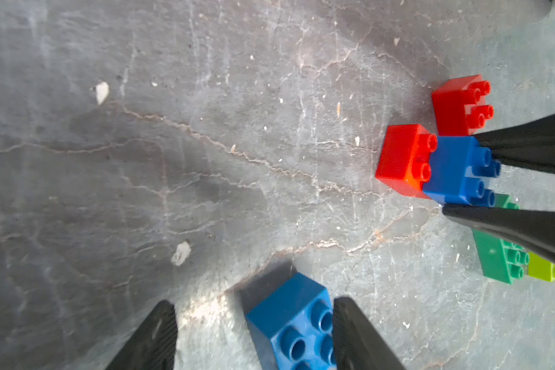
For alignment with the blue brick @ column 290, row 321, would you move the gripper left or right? right
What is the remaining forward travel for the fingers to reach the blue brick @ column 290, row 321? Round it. 1 centimetre
